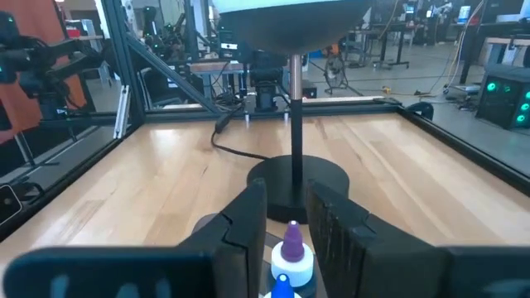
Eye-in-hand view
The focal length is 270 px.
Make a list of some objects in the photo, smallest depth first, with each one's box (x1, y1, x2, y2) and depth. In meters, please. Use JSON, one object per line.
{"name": "white bottle purple cap", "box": [281, 221, 304, 262], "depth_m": 0.172}
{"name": "black computer tower", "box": [476, 65, 530, 129], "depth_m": 2.738}
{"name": "black fan", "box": [324, 54, 348, 94], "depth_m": 4.208}

